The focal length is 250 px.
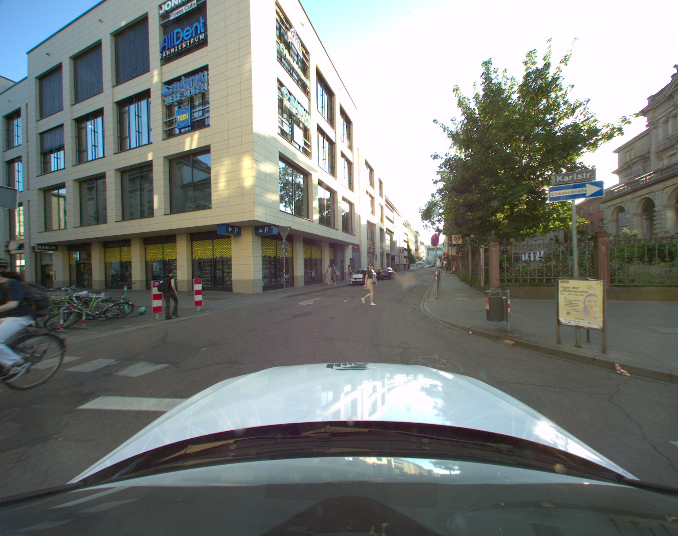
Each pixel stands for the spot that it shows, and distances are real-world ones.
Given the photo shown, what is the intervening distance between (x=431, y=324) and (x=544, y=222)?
286 inches

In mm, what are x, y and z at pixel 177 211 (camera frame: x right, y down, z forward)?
(-10295, -3326, 15693)

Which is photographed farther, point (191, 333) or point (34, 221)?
point (34, 221)

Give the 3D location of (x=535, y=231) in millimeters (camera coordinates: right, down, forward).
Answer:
(8076, -1458, 10664)

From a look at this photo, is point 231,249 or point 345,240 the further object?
point 345,240

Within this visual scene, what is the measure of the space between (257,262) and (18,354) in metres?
11.5

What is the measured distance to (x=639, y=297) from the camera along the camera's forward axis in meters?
8.77

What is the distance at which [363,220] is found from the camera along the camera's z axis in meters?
34.4

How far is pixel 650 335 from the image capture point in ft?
17.7

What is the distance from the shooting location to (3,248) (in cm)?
2529

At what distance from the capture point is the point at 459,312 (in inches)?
344

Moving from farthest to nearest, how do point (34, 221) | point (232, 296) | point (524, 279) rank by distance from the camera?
1. point (34, 221)
2. point (232, 296)
3. point (524, 279)

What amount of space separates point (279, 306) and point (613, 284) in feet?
42.3

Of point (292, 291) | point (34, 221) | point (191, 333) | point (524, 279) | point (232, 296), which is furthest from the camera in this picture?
point (34, 221)

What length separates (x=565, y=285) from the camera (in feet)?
31.9

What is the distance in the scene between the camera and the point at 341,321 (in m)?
7.68

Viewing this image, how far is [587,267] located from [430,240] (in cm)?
644

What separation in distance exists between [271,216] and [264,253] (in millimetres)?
2977

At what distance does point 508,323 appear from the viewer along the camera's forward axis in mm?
6781

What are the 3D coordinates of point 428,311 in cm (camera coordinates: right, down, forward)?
(310, 162, 932)

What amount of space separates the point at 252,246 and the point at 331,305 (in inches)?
246

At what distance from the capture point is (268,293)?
1552 cm

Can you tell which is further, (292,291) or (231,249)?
(292,291)
